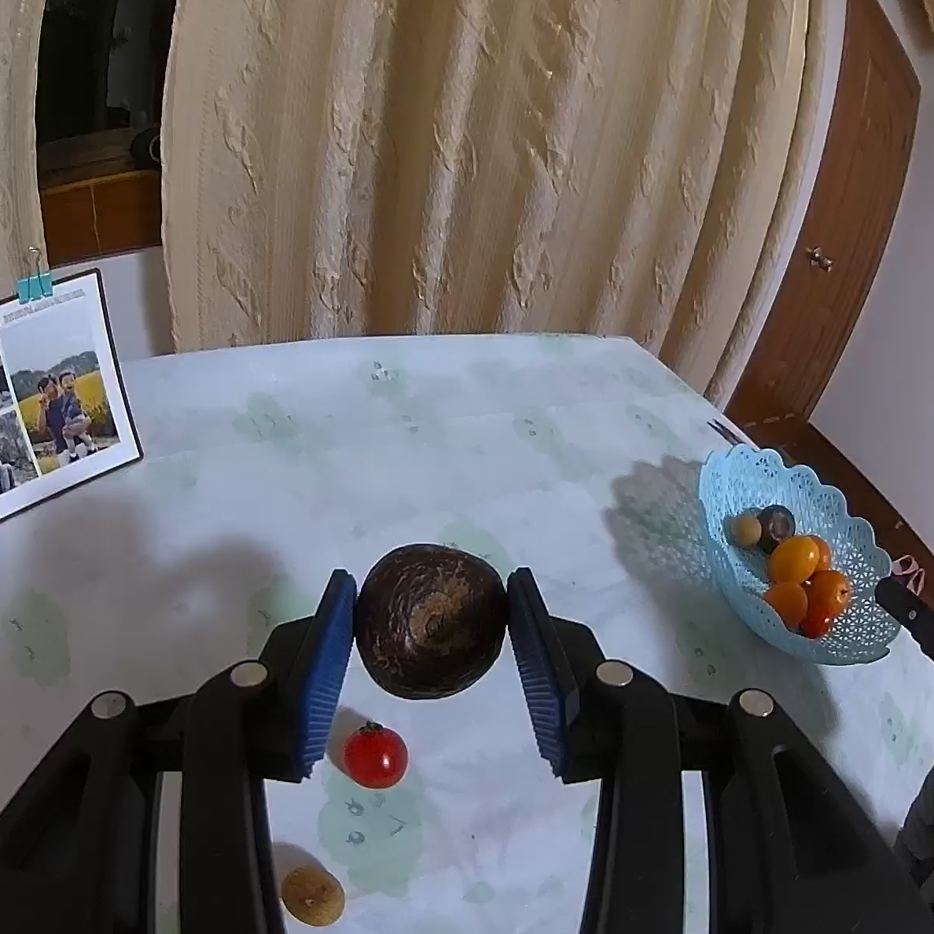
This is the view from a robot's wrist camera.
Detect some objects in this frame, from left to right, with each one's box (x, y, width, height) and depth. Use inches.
1. teal binder clip: [16, 247, 37, 57]; 8.8 in
2. red cherry tomato: [342, 723, 66, 66]; 6.9 in
3. light blue plastic basket: [699, 445, 201, 220]; 13.9 in
4. orange fruit: [762, 583, 46, 48]; 10.1 in
5. orange fruit: [767, 535, 53, 49]; 11.1 in
6. red cherry tomato: [799, 610, 34, 29]; 10.0 in
7. orange fruit: [801, 569, 51, 69]; 10.4 in

